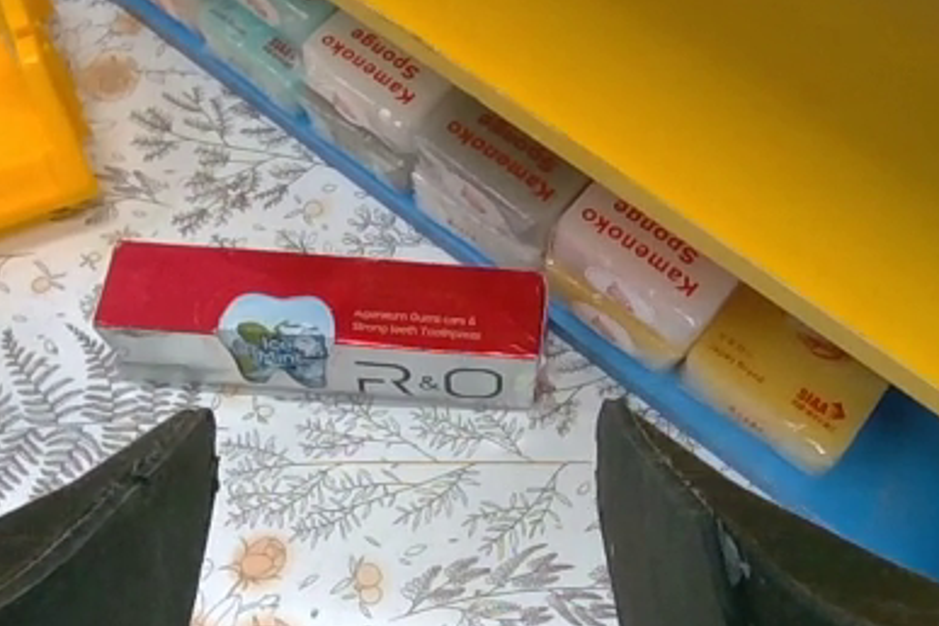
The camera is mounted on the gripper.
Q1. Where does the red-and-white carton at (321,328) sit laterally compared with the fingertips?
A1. 0.037 metres left

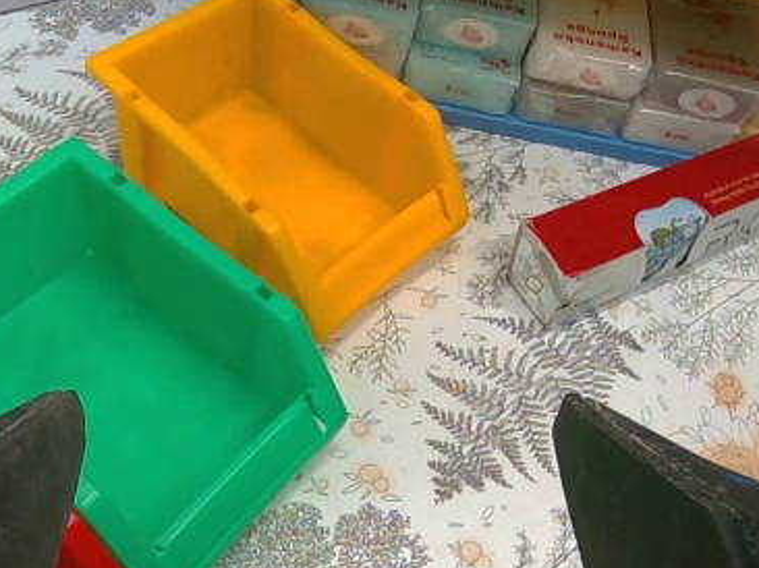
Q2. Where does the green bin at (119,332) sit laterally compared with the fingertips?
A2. 0.106 metres left

